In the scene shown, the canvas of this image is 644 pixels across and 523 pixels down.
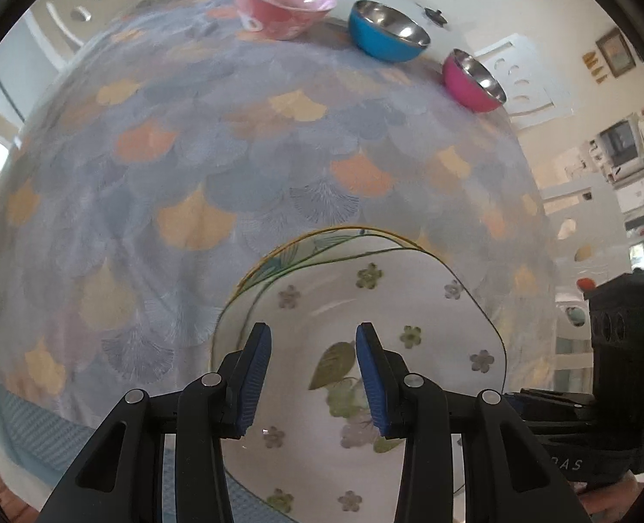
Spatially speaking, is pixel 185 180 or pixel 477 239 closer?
pixel 185 180

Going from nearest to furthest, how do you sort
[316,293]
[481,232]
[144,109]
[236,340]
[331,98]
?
[236,340], [316,293], [144,109], [331,98], [481,232]

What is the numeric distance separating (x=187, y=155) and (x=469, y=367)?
25.7 cm

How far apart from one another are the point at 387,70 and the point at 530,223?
1.010 ft

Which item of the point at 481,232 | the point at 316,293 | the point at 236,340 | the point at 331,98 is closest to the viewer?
the point at 236,340

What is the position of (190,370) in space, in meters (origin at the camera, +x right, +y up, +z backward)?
(-0.086, -0.071, -0.147)

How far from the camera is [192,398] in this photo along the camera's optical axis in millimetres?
63

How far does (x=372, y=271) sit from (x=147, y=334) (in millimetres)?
151

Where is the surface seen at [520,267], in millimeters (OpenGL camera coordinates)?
(262, -8, -277)

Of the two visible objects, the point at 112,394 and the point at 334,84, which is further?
the point at 334,84

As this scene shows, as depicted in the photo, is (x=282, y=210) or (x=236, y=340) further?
(x=282, y=210)

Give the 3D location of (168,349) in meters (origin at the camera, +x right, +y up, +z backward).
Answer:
(-0.100, -0.057, -0.145)

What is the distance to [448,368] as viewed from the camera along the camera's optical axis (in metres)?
0.152

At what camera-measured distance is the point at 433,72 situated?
328 mm

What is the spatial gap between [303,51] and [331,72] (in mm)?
49

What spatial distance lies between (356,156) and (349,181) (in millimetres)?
29

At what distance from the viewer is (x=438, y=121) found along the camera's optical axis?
283 millimetres

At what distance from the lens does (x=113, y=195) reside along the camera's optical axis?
150mm

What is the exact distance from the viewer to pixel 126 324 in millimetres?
138

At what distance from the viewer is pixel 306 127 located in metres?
0.213

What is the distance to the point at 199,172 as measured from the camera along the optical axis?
0.175 metres

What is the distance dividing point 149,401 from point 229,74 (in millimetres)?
271

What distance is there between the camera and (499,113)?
0.383 meters
